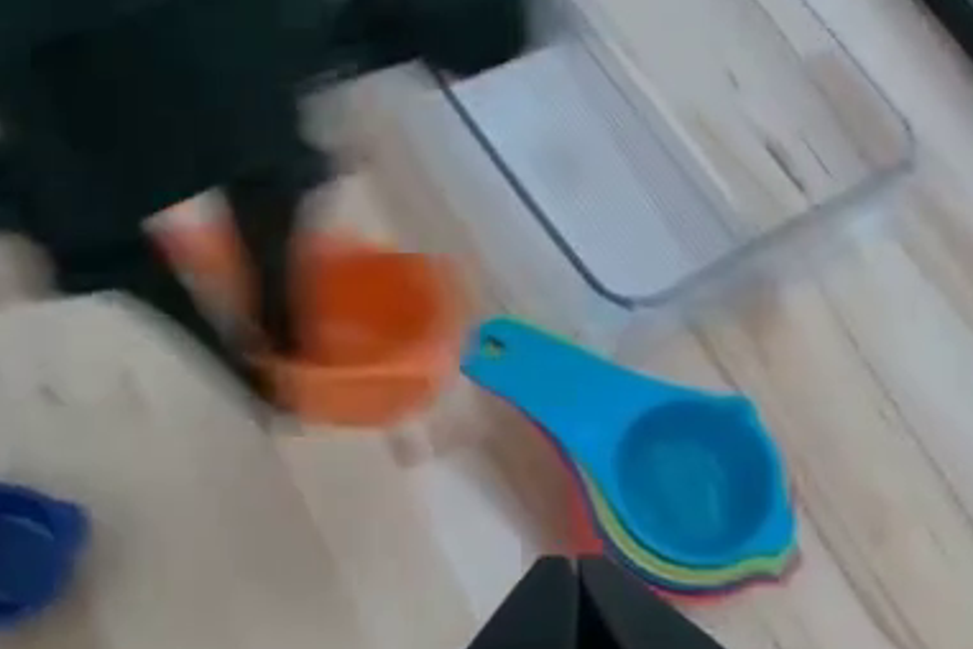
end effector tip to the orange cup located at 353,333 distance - 6in
